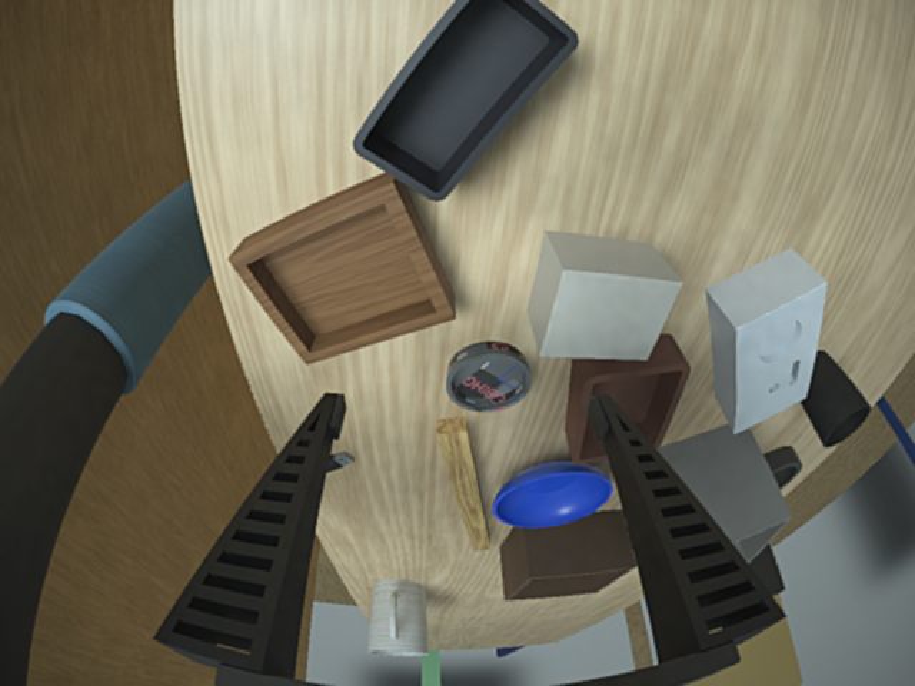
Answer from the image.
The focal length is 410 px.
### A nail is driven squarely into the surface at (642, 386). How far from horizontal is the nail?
90°

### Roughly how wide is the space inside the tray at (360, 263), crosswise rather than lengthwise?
59 millimetres

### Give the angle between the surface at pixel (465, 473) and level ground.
1°

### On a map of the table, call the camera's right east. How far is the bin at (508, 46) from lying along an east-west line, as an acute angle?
53°

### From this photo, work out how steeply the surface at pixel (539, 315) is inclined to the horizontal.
90°

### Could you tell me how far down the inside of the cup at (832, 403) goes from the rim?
60 millimetres

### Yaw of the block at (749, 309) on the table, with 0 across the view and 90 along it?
60°

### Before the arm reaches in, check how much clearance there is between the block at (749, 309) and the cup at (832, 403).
20 millimetres

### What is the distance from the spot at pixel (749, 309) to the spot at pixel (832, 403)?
148 millimetres

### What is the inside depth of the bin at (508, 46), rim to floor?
28 millimetres

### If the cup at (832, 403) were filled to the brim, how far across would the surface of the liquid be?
49 millimetres

